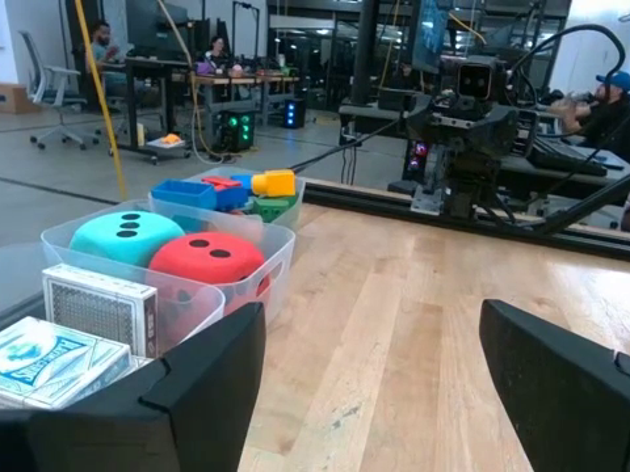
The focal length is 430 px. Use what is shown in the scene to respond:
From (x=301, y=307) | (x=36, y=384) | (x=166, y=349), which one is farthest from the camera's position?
(x=301, y=307)

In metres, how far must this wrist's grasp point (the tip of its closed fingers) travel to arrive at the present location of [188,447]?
0.057

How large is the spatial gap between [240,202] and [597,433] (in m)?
0.517

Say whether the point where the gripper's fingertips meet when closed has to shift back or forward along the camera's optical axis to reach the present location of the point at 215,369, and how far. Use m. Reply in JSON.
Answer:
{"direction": "back", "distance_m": 0.036}

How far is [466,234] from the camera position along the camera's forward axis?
29.12 inches

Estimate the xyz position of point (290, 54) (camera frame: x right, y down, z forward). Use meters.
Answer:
(-0.236, -1.784, 4.192)

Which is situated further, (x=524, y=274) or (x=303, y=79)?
(x=303, y=79)

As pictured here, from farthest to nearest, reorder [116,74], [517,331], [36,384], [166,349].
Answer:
[116,74] > [166,349] > [36,384] > [517,331]

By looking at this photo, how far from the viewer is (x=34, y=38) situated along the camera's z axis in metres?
4.258

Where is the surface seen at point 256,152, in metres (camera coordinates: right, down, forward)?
(-0.476, -0.683, 3.518)

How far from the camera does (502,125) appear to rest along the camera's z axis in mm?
519

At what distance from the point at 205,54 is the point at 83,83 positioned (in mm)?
1370

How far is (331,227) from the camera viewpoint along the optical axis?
2.315 ft

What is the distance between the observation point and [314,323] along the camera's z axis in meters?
0.443

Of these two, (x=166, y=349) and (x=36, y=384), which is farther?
(x=166, y=349)

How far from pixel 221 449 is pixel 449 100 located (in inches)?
22.67

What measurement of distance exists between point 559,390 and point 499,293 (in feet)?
1.677

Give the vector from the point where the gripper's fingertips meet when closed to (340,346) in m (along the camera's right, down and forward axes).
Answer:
(0.011, 0.087, 0.302)

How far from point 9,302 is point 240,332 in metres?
0.428

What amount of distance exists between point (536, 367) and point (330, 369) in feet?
1.032

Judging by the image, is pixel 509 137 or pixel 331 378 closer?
pixel 331 378

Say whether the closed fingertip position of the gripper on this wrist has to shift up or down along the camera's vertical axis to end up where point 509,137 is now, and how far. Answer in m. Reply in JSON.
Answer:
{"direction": "up", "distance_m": 0.146}

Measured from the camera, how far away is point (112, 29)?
3589 mm

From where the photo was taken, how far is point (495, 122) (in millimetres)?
515

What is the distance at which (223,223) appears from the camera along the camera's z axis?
0.465 metres

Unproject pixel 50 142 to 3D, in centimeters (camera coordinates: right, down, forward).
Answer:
(-234.8, -83.3, 384.1)

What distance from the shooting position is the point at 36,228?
2266 millimetres
